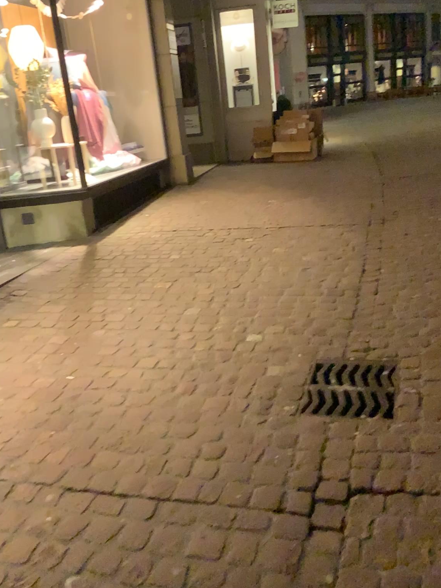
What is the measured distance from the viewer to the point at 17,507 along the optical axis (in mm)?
2089

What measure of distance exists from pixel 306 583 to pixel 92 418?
1199 millimetres

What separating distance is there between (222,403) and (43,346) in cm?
121

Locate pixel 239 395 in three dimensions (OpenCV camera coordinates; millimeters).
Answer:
(84, 435, 2631)

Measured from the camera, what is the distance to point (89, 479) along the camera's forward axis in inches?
86.2

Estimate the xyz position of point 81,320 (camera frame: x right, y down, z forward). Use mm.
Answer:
(-813, 155, 3583)

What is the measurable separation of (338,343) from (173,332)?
2.90ft

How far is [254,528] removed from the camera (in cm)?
188

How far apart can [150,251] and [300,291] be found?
1531mm

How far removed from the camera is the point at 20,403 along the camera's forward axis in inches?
108

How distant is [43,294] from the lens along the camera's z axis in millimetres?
4056

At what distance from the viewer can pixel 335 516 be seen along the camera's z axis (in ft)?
6.19

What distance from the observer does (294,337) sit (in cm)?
310

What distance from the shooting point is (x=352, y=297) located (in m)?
3.51

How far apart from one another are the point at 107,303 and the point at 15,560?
2.07 m

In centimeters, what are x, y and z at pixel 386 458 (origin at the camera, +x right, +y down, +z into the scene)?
(57, 56, 210)

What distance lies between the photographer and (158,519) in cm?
196
